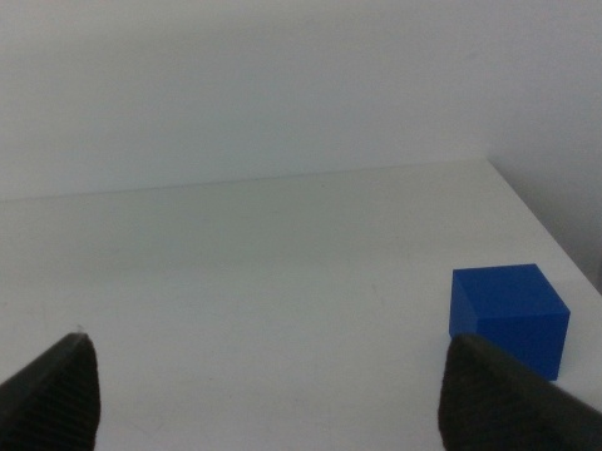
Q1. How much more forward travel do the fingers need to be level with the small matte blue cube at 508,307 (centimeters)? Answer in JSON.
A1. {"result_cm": 18}

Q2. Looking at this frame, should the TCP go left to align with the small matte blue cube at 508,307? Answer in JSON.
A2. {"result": false}

